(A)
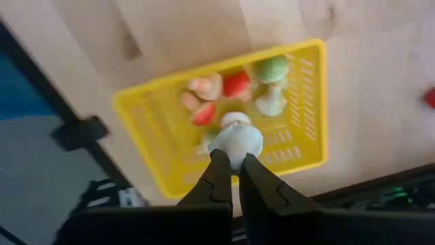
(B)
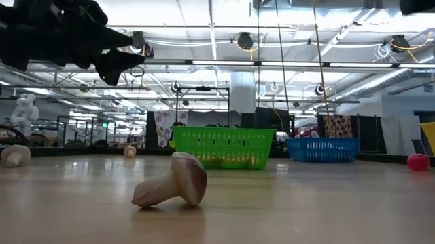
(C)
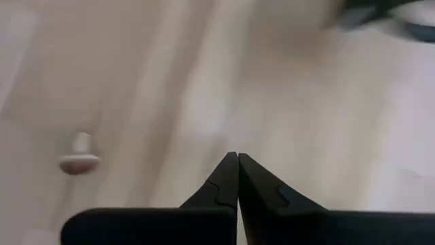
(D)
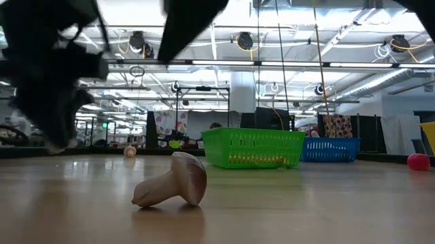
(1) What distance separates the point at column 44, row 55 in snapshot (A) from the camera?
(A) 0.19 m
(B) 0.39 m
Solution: (A)
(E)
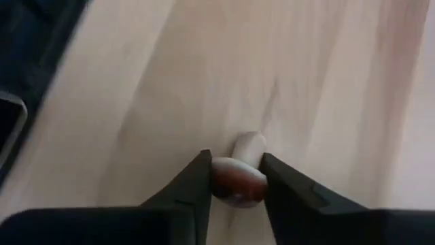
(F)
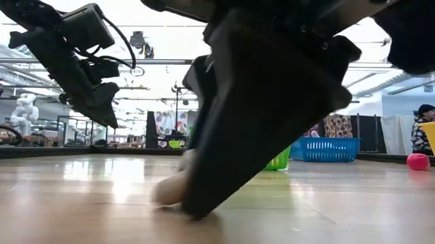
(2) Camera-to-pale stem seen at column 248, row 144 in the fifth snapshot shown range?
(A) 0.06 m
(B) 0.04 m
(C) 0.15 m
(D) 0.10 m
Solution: (D)
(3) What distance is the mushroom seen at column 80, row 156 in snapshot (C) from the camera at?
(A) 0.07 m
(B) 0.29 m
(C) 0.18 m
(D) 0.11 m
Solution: (C)
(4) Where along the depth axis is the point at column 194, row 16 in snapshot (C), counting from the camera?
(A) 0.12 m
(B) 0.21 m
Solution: (B)
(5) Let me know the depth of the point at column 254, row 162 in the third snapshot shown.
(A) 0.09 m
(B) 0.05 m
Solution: (A)
